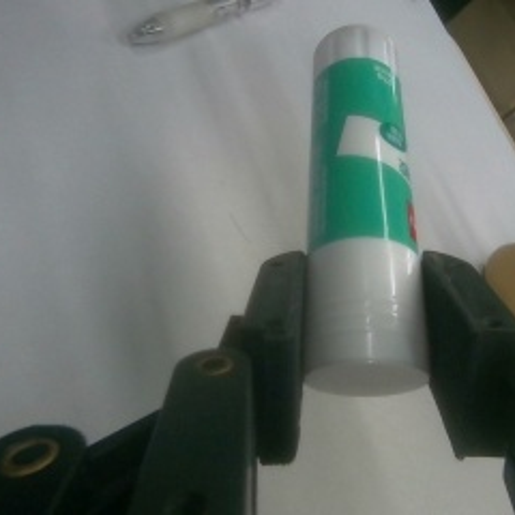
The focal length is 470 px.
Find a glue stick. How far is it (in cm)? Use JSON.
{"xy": [368, 357], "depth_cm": 7.2}
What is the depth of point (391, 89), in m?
0.104
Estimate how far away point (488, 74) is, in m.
1.619
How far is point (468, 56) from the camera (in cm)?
166.1
